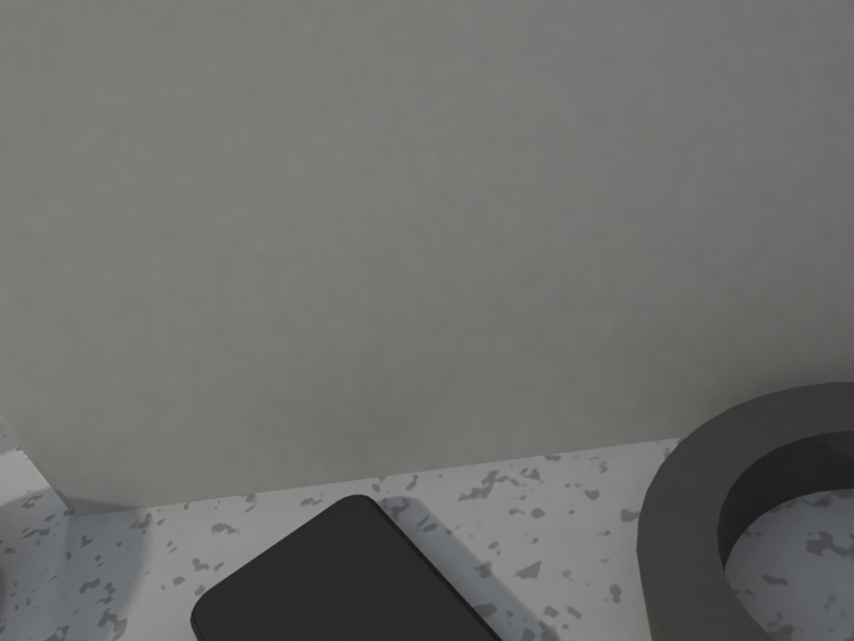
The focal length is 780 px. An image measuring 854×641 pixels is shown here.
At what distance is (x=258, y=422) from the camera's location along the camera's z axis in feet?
0.895

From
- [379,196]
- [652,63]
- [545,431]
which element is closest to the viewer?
[652,63]

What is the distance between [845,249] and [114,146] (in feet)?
0.664

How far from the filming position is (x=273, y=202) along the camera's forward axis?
221 millimetres

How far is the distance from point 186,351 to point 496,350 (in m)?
0.101

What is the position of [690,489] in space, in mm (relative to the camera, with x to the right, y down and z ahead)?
(72, 46, 214)

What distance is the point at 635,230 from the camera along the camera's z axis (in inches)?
8.55

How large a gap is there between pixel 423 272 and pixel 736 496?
0.353ft

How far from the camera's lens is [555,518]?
24.8 centimetres

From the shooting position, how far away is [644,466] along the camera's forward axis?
25.6 cm

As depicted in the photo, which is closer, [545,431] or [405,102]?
[405,102]

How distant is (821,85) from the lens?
19.0 cm

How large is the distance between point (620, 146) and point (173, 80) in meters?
0.117

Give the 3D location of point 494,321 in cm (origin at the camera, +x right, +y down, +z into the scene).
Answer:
(2.1, 0.0, 23.9)

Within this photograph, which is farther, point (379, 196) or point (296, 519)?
point (296, 519)

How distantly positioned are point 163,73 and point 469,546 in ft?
0.540

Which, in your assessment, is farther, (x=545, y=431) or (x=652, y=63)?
(x=545, y=431)

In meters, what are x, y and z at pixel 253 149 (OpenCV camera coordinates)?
(-0.047, -0.046, 0.212)

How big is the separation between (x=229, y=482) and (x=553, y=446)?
0.395 feet

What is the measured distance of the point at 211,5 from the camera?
190 millimetres

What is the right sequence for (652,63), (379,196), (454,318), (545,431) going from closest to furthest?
(652,63), (379,196), (454,318), (545,431)

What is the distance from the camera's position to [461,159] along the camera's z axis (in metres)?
0.209

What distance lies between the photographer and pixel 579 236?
220 millimetres
